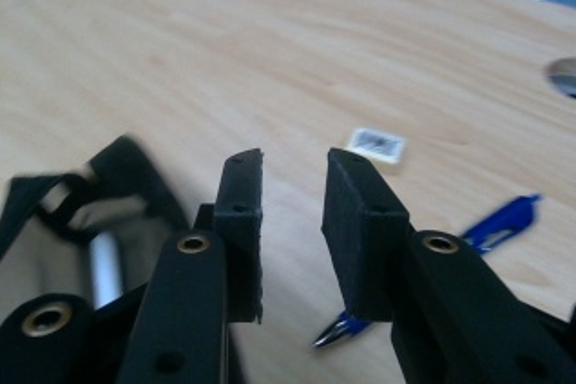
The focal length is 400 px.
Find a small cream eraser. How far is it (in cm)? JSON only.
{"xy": [375, 144], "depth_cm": 23.9}
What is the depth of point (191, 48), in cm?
33.3
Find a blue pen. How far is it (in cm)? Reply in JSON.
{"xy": [513, 218], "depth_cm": 20.5}
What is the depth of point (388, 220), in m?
0.07
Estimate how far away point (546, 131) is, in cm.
25.0
